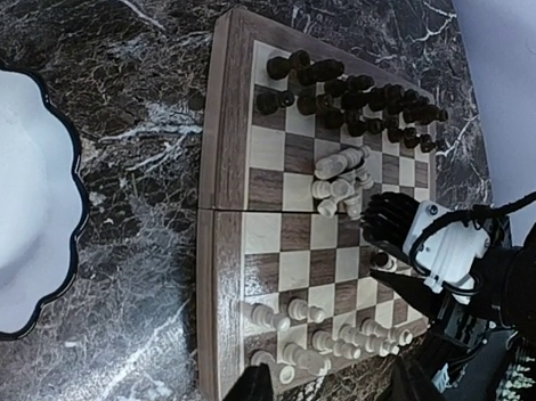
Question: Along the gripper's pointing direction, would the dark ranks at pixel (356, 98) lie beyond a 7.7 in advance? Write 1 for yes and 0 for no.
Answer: 1

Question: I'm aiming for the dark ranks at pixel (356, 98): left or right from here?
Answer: right

